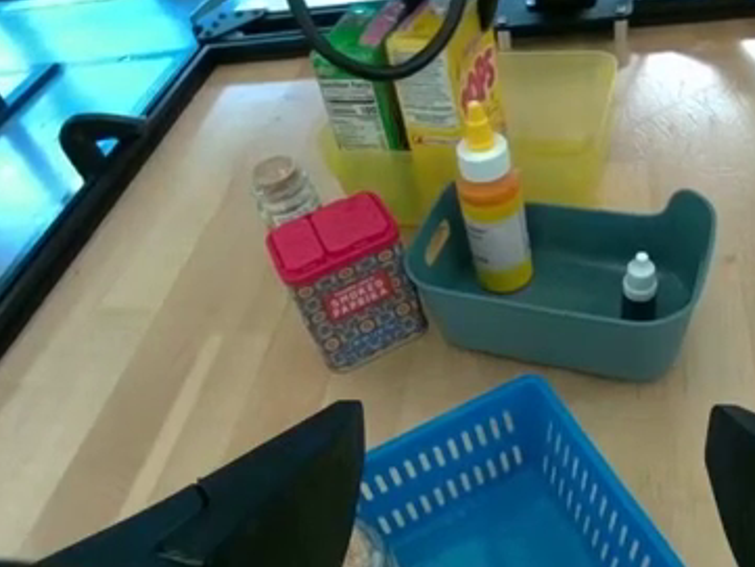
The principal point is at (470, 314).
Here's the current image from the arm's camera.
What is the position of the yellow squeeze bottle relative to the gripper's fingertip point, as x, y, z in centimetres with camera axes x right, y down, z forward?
(0.0, -8.9, 24.8)

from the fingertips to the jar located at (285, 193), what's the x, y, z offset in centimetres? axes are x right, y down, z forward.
(-13.1, -9.8, 33.4)

